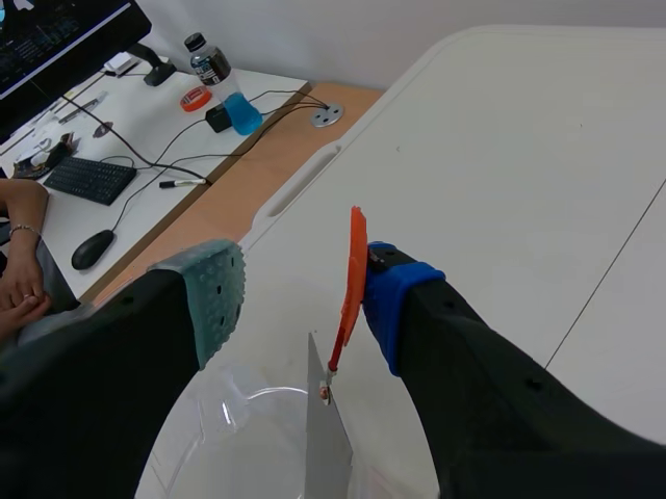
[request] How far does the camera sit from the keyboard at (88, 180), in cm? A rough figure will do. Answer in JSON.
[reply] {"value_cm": 106}
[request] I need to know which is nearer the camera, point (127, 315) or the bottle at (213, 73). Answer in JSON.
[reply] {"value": "point (127, 315)"}
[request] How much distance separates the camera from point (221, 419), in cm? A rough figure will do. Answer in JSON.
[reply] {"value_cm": 19}
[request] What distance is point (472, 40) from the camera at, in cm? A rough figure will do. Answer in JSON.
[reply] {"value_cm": 44}
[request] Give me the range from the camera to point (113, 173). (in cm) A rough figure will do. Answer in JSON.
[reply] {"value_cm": 103}
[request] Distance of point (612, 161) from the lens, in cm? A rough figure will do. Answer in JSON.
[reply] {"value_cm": 29}
